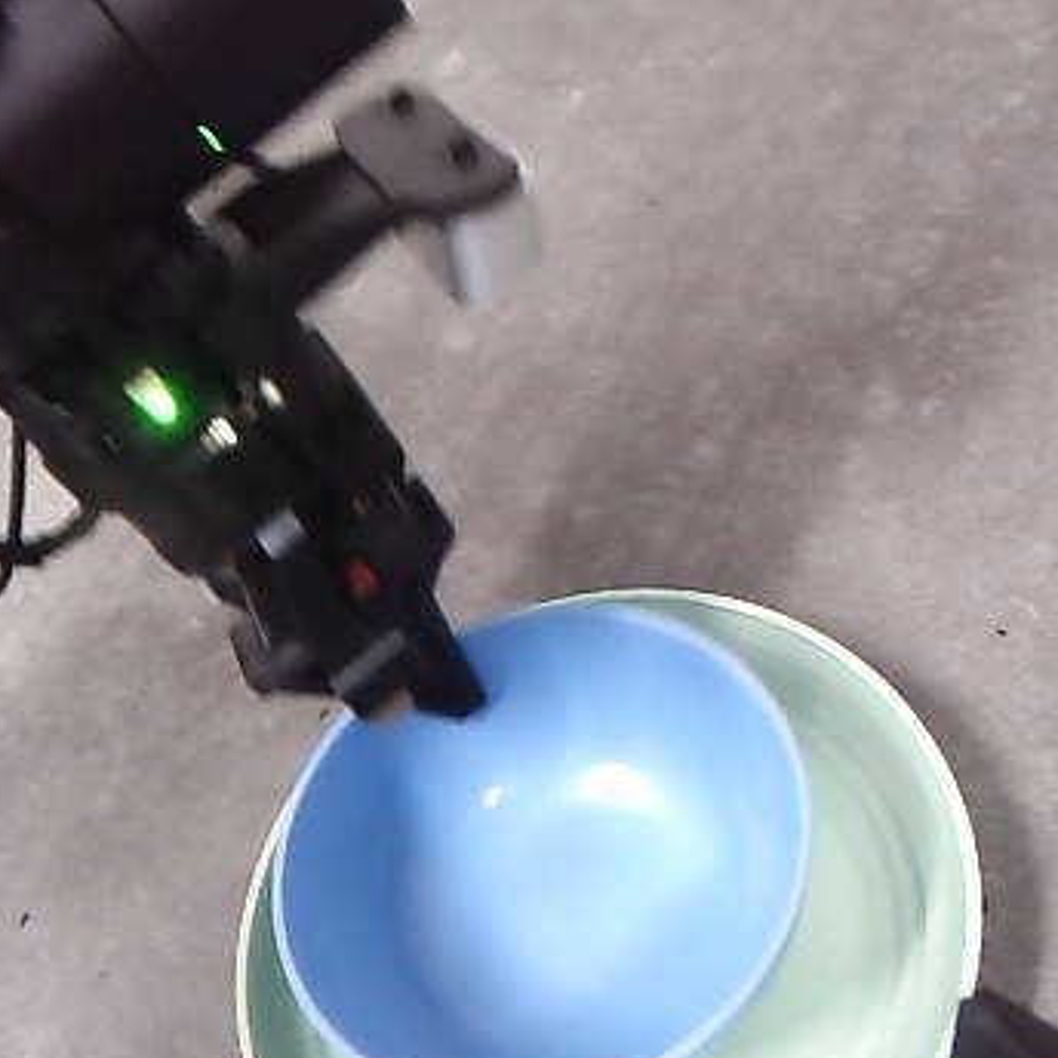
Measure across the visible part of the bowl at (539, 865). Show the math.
Physical size ~ 13.6 cm
Opposite edges: (318, 1025), (776, 708)
Size in the image = sqrt((776 - 318)**2 + (1025 - 708)**2) = 557 px
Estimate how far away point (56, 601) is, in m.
0.545
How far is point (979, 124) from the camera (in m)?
0.491
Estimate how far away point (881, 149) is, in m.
0.503
